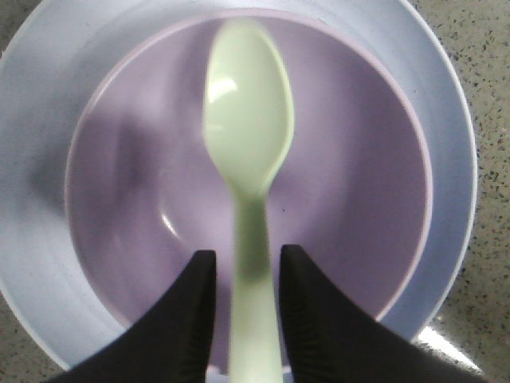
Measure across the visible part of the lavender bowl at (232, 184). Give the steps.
Real size ≈ 13.8 cm
Edge pixels: (72, 236), (419, 125)
Size in pixels = √((419 - 72)² + (236 - 125)²) = 364 px
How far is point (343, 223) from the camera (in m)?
0.182
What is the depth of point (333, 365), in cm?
6.3
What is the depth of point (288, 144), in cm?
14.3
